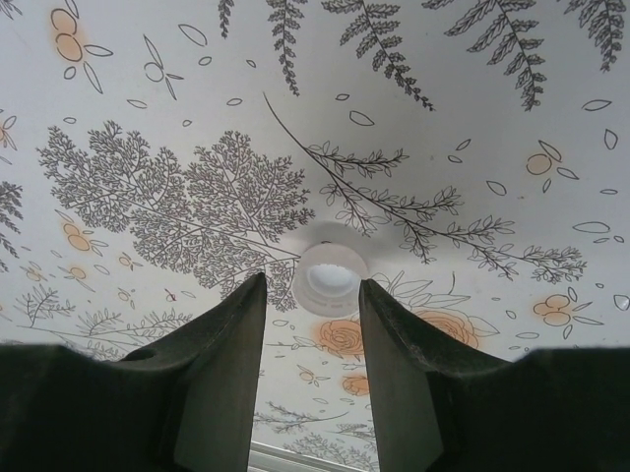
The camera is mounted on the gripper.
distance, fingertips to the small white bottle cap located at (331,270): 1.8 cm
